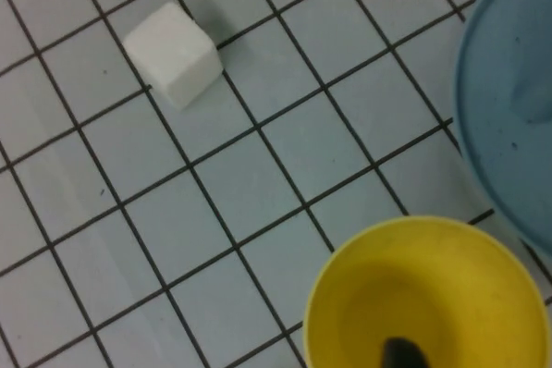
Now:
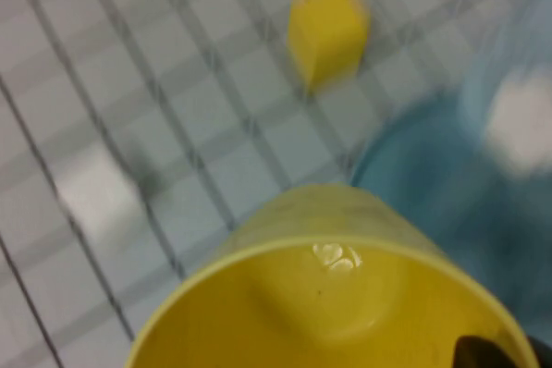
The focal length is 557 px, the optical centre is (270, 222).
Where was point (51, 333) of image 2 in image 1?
[125, 206]
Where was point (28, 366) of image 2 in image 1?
[102, 241]
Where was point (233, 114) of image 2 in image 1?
out of view
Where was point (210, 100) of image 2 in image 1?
out of view
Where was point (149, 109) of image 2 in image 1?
out of view
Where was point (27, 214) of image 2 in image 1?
[93, 73]
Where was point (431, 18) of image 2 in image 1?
out of view
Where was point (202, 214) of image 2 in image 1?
[290, 72]
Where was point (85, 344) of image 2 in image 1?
[163, 219]
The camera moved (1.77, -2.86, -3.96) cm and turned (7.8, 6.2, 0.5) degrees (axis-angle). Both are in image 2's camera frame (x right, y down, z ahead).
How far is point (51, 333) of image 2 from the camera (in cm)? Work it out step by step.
Same point in image 1: (125, 206)
Lens distortion: small
Without the rotation = (125, 206) rotated by (-7.8, -6.2, -0.5) degrees = (58, 285)
Shift in y = 285 - 333 = -48 px
Pixels from centre = 285 - 222 = 63 px
Depth = (focal length * move down - pixels from centre * move ahead) / shift = (557 * (-2.86) - 63 * (-3.96)) / (-48) = (-1593.02 - (-249.48)) / (-48) = -1343.54 / (-48) = 28.0 cm
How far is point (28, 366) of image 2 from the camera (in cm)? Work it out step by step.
Same point in image 1: (102, 241)
Lens distortion: small
Without the rotation = (102, 241) rotated by (-7.8, -6.2, -0.5) degrees = (31, 322)
Shift in y = 322 - 366 = -44 px
Pixels from centre = 322 - 222 = 100 px
Depth = (focal length * move down - pixels from centre * move ahead) / shift = (557 * (-2.86) - 100 * (-3.96)) / (-44) = (-1593.02 - (-396)) / (-44) = -1197.02 / (-44) = 27.2 cm
